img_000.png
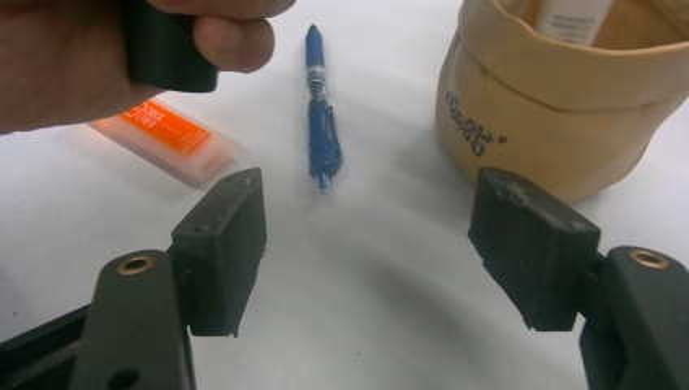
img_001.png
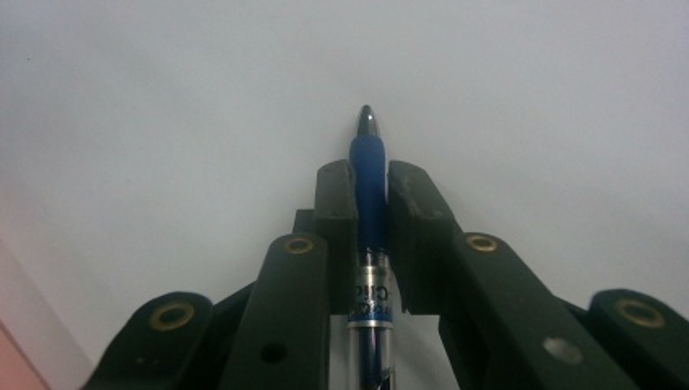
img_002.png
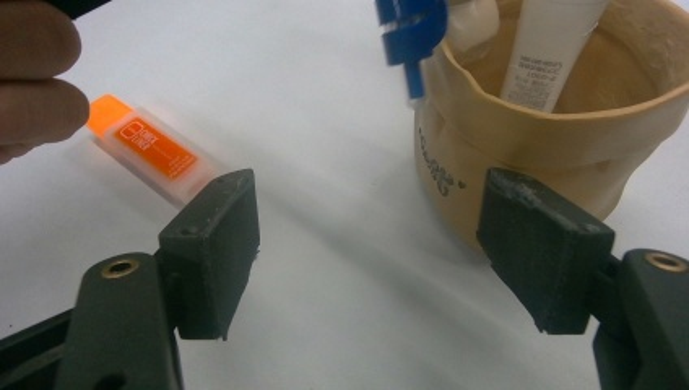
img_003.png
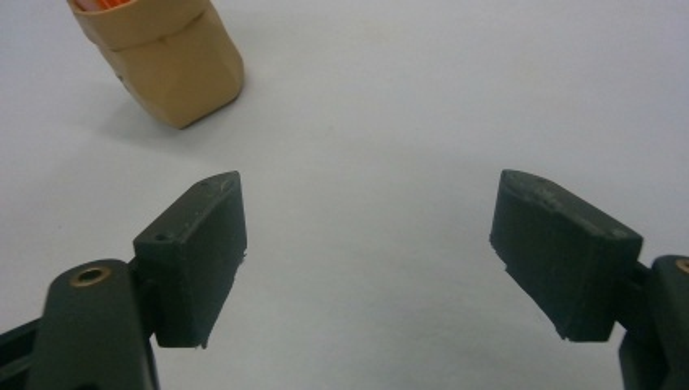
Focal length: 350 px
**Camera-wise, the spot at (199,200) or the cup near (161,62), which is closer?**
The spot at (199,200).

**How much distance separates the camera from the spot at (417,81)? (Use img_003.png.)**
Approx. 22 centimetres.

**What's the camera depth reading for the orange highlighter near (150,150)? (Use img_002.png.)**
Approx. 20 centimetres.

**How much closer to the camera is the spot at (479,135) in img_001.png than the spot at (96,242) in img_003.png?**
6 centimetres.

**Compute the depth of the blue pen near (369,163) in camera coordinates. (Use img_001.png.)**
Approx. 10 centimetres.

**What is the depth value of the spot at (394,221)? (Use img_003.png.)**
Approx. 17 centimetres.

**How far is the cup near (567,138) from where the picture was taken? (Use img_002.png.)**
Approx. 9 centimetres.

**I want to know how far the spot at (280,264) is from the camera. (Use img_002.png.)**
Approx. 16 centimetres.

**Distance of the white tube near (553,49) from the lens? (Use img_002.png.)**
Approx. 11 centimetres.

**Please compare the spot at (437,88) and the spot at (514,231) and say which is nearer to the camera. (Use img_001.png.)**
The spot at (514,231).

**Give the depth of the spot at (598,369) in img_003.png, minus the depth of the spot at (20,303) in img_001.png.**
3 centimetres.

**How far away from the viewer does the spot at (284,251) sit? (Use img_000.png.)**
Approx. 15 centimetres.

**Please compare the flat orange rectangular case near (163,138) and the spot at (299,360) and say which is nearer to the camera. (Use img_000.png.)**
The spot at (299,360).

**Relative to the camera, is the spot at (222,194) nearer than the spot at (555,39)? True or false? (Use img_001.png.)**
True.

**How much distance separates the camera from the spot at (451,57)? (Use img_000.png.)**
Approx. 14 centimetres.

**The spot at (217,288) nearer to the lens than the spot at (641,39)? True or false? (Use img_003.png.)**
True.

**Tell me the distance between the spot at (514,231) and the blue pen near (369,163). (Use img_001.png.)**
Approx. 5 centimetres.

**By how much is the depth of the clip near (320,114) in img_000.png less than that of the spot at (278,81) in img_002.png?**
6 centimetres.

